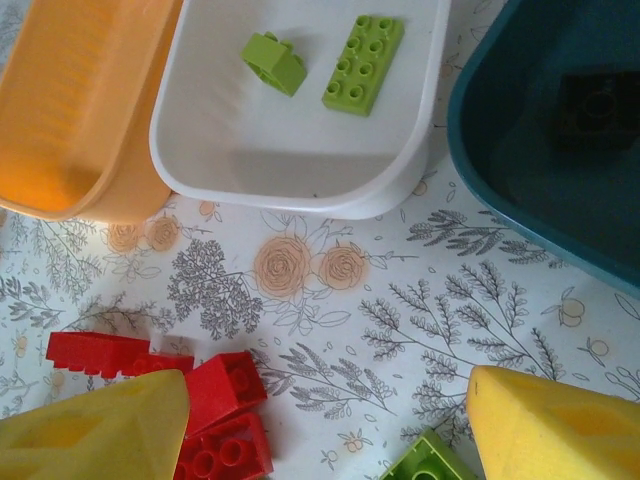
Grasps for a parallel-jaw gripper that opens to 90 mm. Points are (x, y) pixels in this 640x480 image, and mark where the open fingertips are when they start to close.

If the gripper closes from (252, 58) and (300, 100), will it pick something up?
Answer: No

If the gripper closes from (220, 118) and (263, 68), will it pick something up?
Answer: No

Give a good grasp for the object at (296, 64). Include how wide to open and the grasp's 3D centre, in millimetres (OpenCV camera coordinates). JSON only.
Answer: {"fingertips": [[268, 96], [303, 45]], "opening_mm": 43, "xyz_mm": [-26, -118, 271]}

